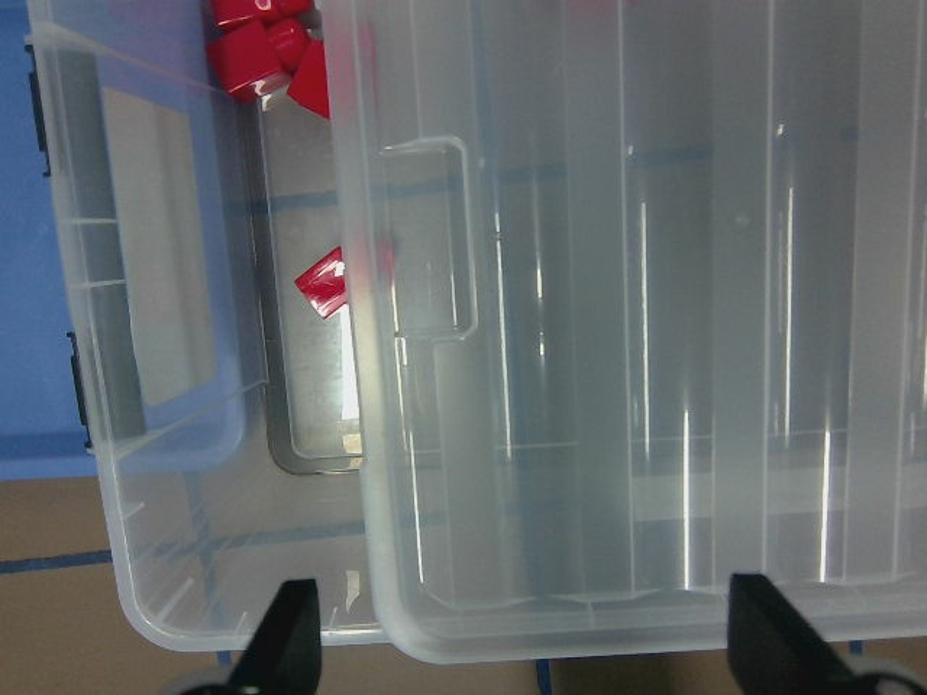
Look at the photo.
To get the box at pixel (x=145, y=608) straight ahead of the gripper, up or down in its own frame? To aim directly at the box at pixel (x=145, y=608), the end effector must shift, in its own frame, down.
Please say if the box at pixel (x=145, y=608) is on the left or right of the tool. With respect to the fingers, the box at pixel (x=145, y=608) is located on the left.
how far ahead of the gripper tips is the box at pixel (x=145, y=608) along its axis Along the gripper's pointing direction, the box at pixel (x=145, y=608) lies ahead of the fingertips by 13.4 centimetres.
